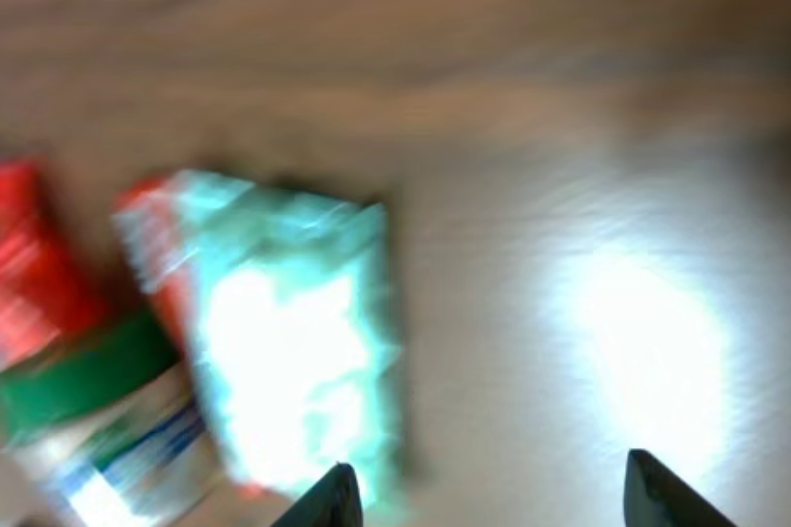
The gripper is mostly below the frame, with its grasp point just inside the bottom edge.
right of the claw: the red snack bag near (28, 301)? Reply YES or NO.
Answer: NO.
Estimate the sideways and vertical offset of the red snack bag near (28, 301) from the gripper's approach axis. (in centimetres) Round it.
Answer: Left: 21 cm and down: 3 cm.
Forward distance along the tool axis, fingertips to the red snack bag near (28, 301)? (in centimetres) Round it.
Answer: 16 cm.
